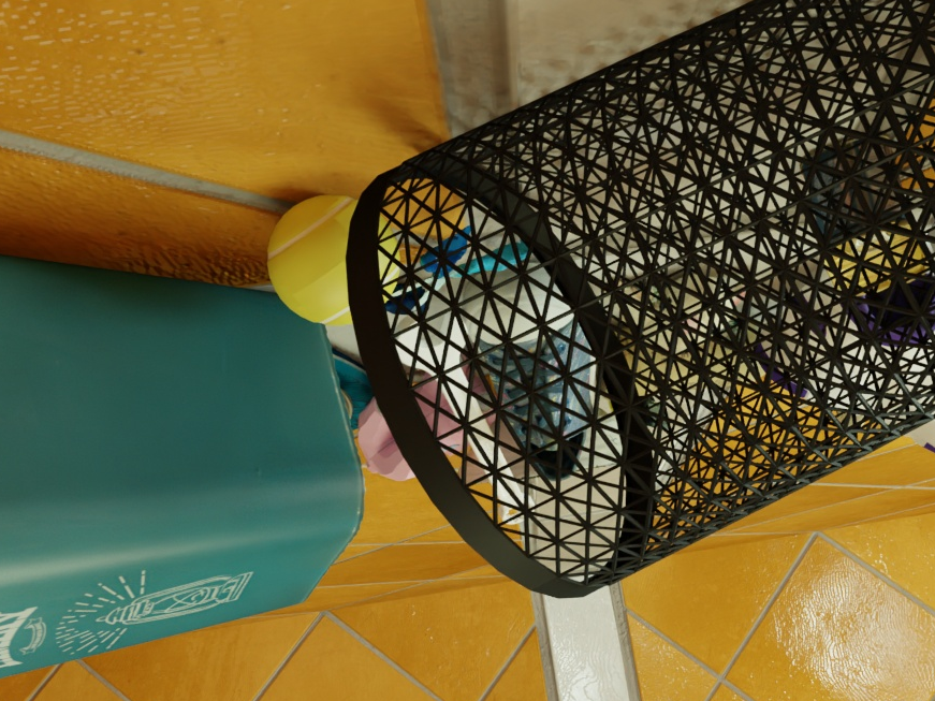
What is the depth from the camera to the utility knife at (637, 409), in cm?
82.7
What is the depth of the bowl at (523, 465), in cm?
87.6
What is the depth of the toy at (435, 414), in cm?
78.4
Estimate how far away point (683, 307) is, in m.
0.67
